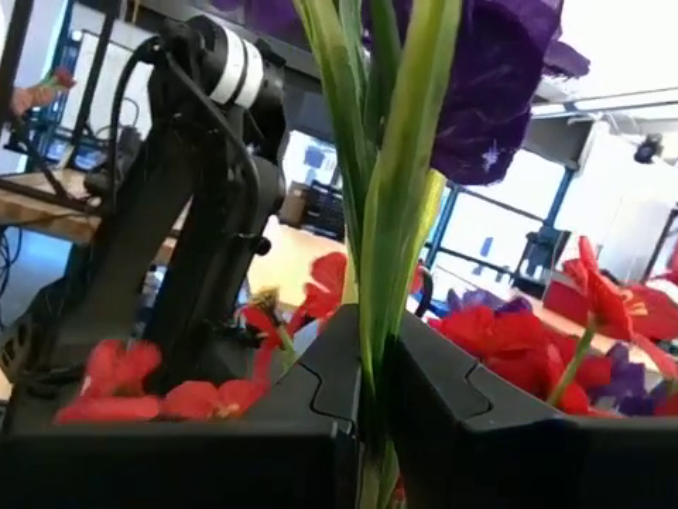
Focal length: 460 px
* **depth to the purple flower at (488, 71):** 0.088 m.
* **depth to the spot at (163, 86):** 0.288 m.
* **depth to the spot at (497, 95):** 0.090 m.
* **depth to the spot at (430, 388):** 0.069 m.
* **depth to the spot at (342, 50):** 0.087 m.
